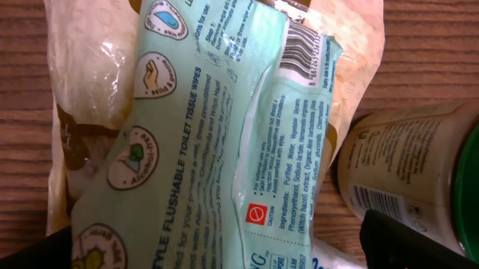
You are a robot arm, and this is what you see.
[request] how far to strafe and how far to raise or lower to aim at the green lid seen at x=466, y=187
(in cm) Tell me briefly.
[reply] Shift it 6.9 cm right and 2.7 cm up.
